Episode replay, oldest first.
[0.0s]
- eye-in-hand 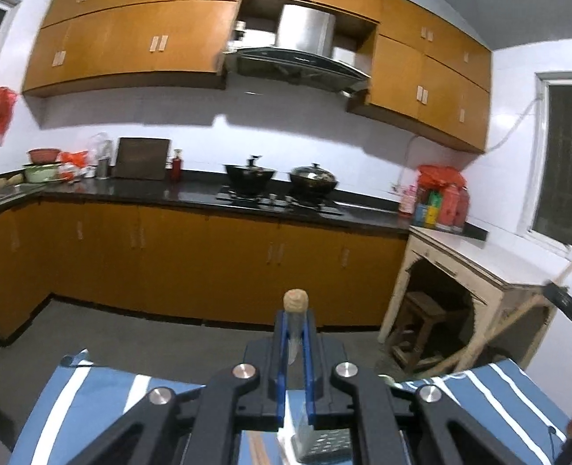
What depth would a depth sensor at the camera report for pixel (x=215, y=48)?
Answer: Around 126cm.
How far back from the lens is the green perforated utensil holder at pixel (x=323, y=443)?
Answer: Around 29cm.
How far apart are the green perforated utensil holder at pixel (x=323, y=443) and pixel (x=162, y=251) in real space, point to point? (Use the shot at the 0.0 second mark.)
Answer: Around 129cm.
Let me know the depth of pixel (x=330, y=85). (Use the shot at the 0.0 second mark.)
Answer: Around 164cm.
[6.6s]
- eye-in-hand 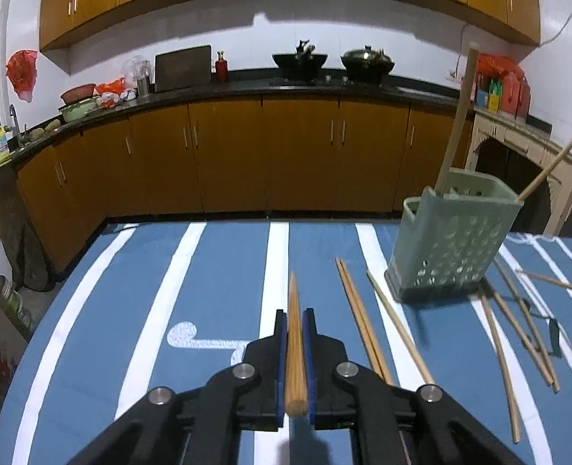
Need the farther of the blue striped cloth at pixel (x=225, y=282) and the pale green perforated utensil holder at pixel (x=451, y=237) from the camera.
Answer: The blue striped cloth.
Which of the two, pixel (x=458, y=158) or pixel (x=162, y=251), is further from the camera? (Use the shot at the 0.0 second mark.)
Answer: Pixel (x=458, y=158).
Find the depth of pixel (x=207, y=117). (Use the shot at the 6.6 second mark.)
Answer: Around 125cm.
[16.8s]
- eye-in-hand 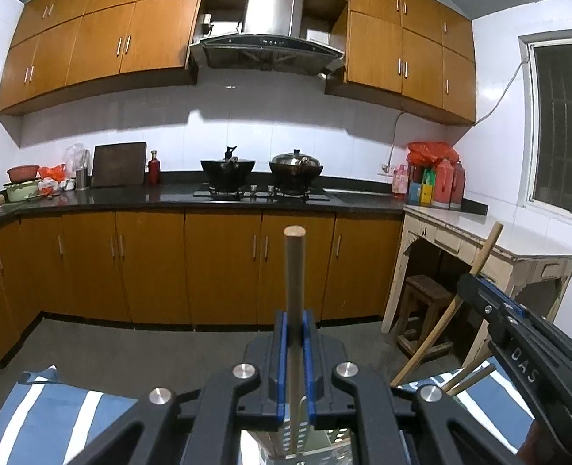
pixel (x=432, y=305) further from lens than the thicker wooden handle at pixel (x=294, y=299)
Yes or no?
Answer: Yes.
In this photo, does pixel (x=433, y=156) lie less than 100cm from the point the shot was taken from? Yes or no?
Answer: No.
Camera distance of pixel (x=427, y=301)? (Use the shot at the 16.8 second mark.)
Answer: Around 115cm.
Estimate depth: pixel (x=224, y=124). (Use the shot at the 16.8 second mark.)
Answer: Around 166cm.
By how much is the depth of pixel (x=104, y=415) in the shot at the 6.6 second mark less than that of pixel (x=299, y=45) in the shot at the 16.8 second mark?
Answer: 104cm.
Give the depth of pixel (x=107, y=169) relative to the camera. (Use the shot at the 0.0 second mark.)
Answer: Around 162cm.
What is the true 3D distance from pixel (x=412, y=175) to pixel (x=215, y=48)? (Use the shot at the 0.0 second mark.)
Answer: Around 174cm.
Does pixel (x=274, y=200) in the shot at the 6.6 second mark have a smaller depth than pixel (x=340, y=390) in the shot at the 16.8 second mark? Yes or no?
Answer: No.
